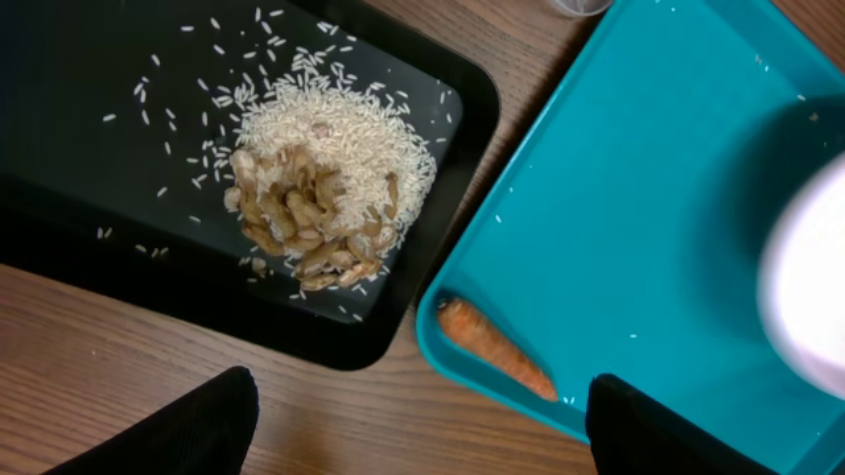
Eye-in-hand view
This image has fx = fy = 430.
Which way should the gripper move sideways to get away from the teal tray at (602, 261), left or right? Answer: Left
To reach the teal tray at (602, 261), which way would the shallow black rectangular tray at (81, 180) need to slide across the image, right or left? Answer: Right
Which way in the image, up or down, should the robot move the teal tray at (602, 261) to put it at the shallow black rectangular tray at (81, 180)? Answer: Up
